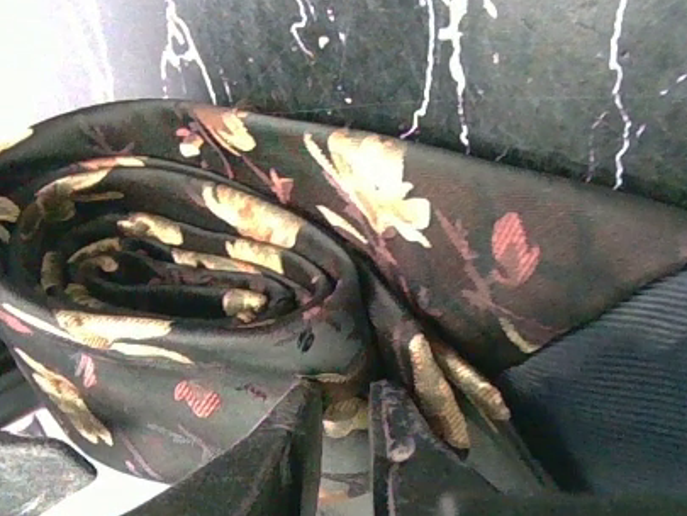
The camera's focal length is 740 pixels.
Query: depth of the spot at pixel <197, 374>
(Unit: m)
Result: Approximately 0.147m.
Query: What distance is the spot at pixel <616, 486> from the camera at, in m?
Result: Approximately 0.122m.
Query: Based on this photo, what's the distance between the spot at pixel <24, 78> and the spot at pixel <480, 131>, in m?
Result: Approximately 0.230m.
Query: Which one's nearer, the spot at pixel <385, 362> or the spot at pixel <24, 78>?
Result: The spot at pixel <385, 362>.
Query: Determine whether the spot at pixel <626, 84> or the spot at pixel <614, 460> is closer to the camera.
Result: The spot at pixel <626, 84>.
Query: I need to know if the spot at pixel <480, 131> is closer than 0.2m to the camera.
Result: Yep.
Query: Please compute the straight-line distance between the spot at pixel <385, 362> and the spot at pixel <626, 84>. (Unit: m)
Result: Approximately 0.081m.
Query: Any idea how far the spot at pixel <616, 486> is from the spot at pixel <614, 460>, in m?
Result: Approximately 0.006m.
